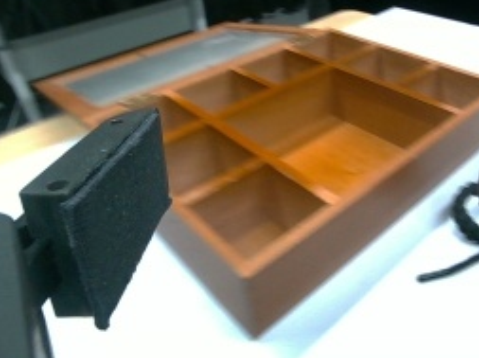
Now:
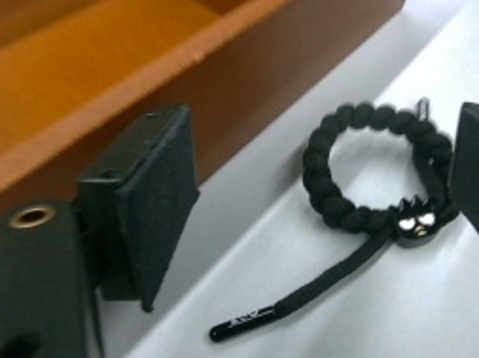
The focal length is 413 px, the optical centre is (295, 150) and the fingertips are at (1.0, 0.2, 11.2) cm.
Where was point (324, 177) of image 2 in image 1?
[465, 212]
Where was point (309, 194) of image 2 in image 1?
[457, 224]
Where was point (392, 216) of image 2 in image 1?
out of view
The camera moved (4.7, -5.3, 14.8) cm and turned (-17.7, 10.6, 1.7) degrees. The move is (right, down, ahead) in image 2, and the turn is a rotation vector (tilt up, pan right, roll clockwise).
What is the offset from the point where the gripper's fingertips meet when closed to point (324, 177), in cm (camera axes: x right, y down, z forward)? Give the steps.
Match in image 1: (465, 212)
Lens distortion: small
Corrected for the turn = (465, 212) rotated by (17.7, -10.6, -1.7) degrees = (381, 79)
Disparity in y = 79 - 177 = -98 px
Pixels from centre = 79 - 150 = -71 px
Depth = (focal length * move down - pixels from centre * move ahead) / disparity = (413 * (-5.3) - (-71) * 14.8) / (-98) = (-2188.9 - (-1050.8)) / (-98) = -1138.1 / (-98) = 11.6 cm
Right of the camera = (x - centre x) * depth / focal length = (324 - 295) * 11.6 / 413 = 0.8 cm
Down from the camera = (y - centre y) * depth / focal length = (177 - 150) * 11.6 / 413 = 0.8 cm
Offset = (right, down, depth) - fingertips = (0.8, 0.8, 11.6) - (1.0, 0.2, 11.2) = (-0.2, 0.6, 0.4) cm
Between the fingers? yes
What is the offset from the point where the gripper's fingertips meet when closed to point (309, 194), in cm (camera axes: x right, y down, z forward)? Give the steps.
Match in image 1: (457, 224)
Lens distortion: small
Corrected for the turn = (457, 224) rotated by (17.7, -10.6, -1.7) degrees = (373, 91)
Disparity in y = 91 - 194 = -103 px
Pixels from centre = 91 - 150 = -59 px
Depth = (focal length * move down - pixels from centre * move ahead) / disparity = (413 * (-5.3) - (-59) * 14.8) / (-103) = (-2188.9 - (-873.2)) / (-103) = -1315.7 / (-103) = 12.8 cm
Right of the camera = (x - centre x) * depth / focal length = (309 - 295) * 12.8 / 413 = 0.4 cm
Down from the camera = (y - centre y) * depth / focal length = (194 - 150) * 12.8 / 413 = 1.4 cm
Offset = (right, down, depth) - fingertips = (0.4, 1.4, 12.8) - (1.0, 0.2, 11.2) = (-0.6, 1.2, 1.6) cm
Between the fingers? maybe
